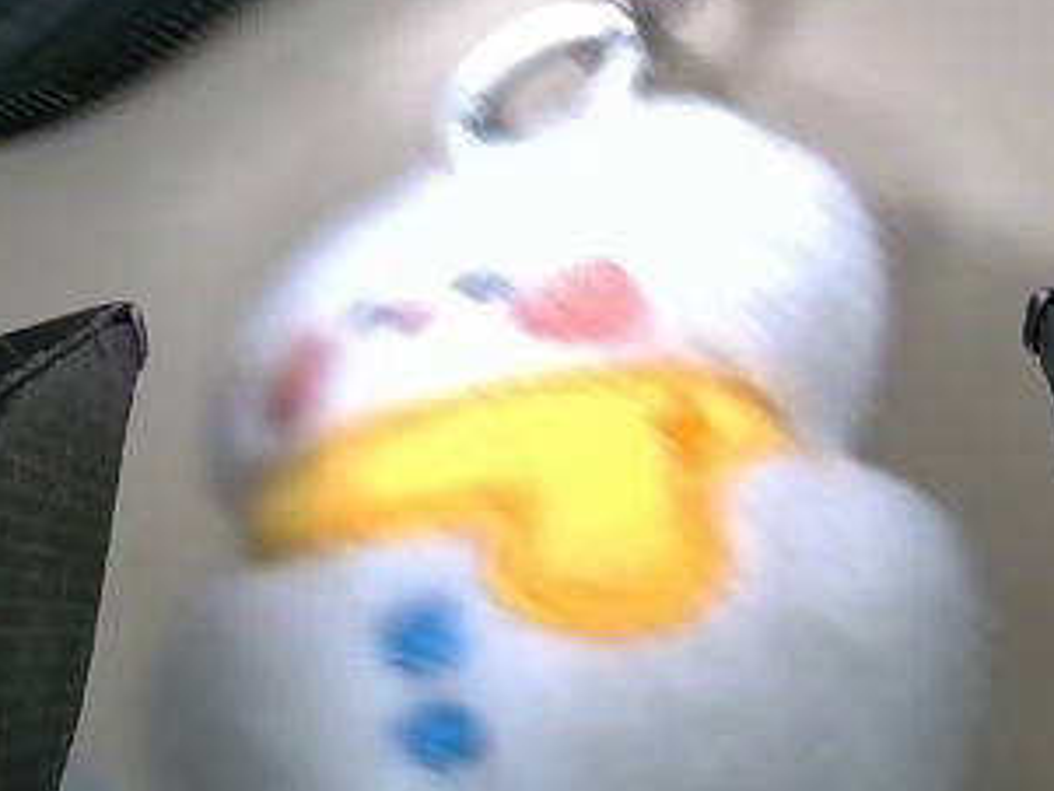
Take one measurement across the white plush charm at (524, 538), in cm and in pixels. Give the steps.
Real size ~ 5.7 cm
Opposite edges: (224, 467), (980, 647)
Size in pixels = sqrt((980 - 224)**2 + (647 - 467)**2) = 777 px
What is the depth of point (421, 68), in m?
0.148
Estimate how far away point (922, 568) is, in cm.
9.4
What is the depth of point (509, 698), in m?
0.087
